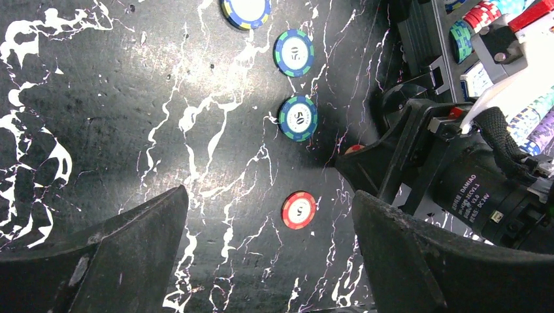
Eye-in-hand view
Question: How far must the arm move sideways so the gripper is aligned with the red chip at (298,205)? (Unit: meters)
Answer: Right: 0.030 m.

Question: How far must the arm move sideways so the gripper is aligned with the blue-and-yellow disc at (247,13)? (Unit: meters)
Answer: Left: 0.017 m.

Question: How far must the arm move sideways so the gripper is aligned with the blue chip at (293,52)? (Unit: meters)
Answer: Right: 0.021 m.

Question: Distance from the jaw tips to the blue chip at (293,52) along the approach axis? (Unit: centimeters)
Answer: Around 14.7 cm.

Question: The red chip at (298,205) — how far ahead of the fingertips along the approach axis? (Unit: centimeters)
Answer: Around 6.5 cm.

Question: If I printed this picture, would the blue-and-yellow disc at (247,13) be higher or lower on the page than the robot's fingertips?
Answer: Higher.

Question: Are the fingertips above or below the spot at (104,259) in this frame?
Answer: Above.

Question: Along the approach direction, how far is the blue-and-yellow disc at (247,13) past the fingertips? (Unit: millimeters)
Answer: Around 143 mm.

